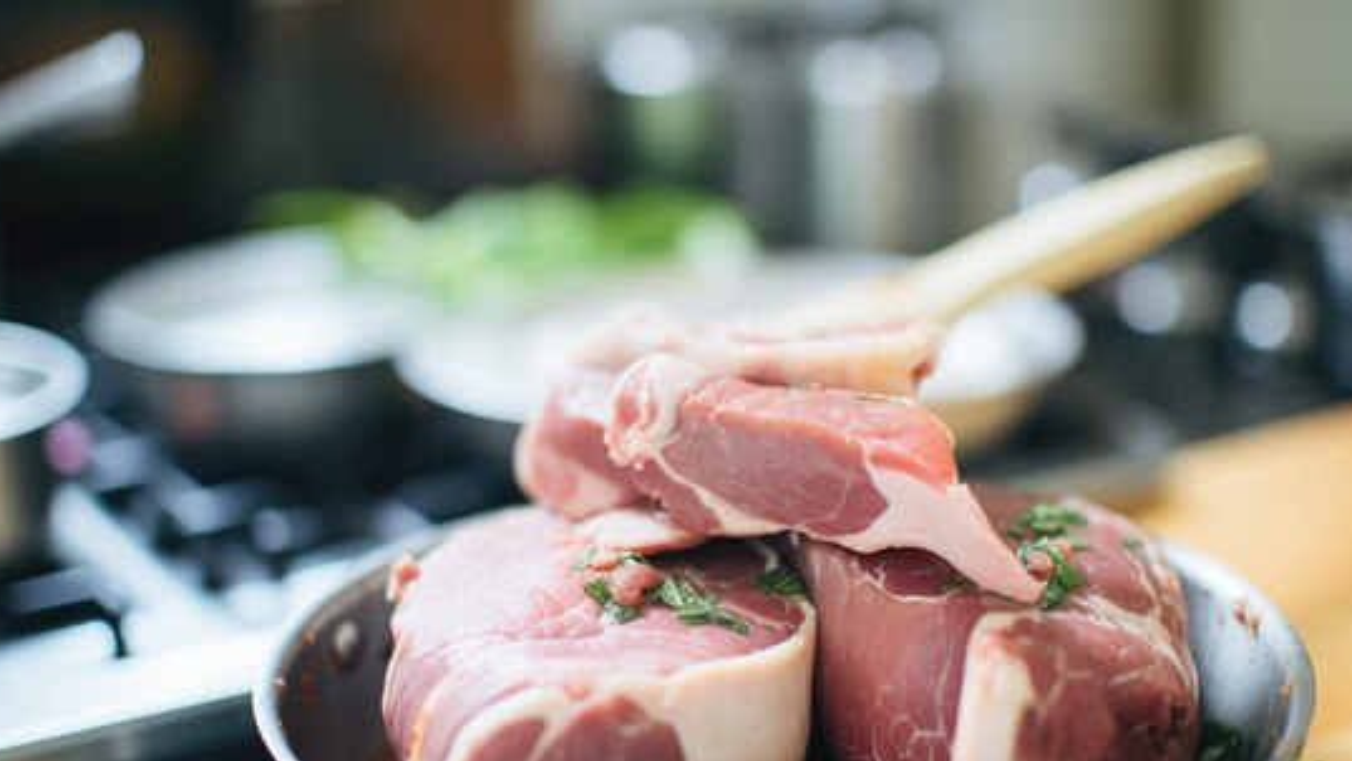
Input: Let me know the depth of the wooden spoon seen at (1053, 238).
Output: 96.8cm
Input: What's the range from the camera to point (1091, 21)?
Output: 137.5cm
Input: How far is point (232, 729) from where the picture was taken?
Output: 90.7cm
Input: Quick one: depth of point (703, 744)?
Output: 75.4cm
Input: Range to point (975, 543)?
Output: 76.8cm
Input: how far is it the wooden spoon seen at (1053, 238) to point (232, 729)
Output: 34.6cm
